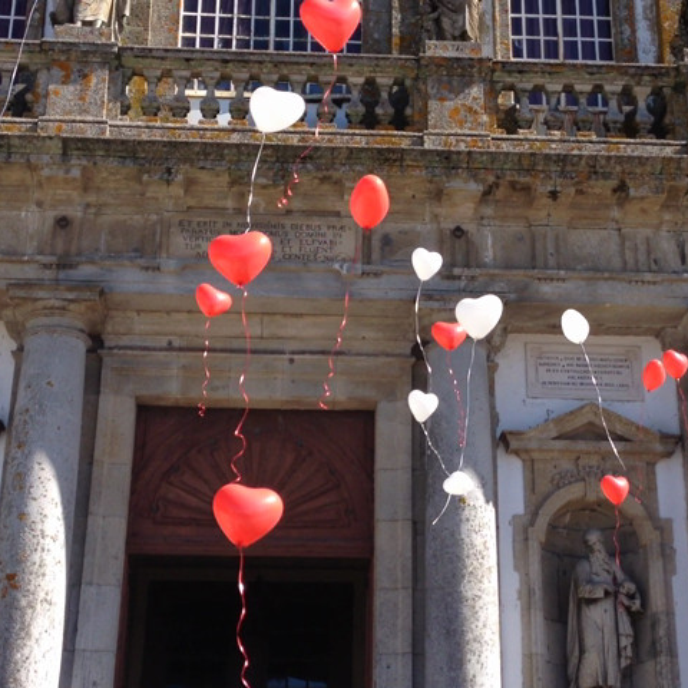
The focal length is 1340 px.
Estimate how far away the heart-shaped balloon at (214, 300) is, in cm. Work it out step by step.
Opposite edges: (195, 300), (232, 300)
Physical size ≈ 25.7 cm
Size in pixels = 232 - 195 = 37 px
Depth = focal length * physical size / size in pixels = 1340 * 25.7 / 37 = 930.8 cm
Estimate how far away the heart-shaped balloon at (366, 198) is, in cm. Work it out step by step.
Opposite edges: (369, 174), (369, 229)
Physical size ≈ 37.2 cm
Size in pixels = 229 - 174 = 55 px
Depth = focal length * physical size / size in pixels = 1340 * 37.2 / 55 = 906.3 cm
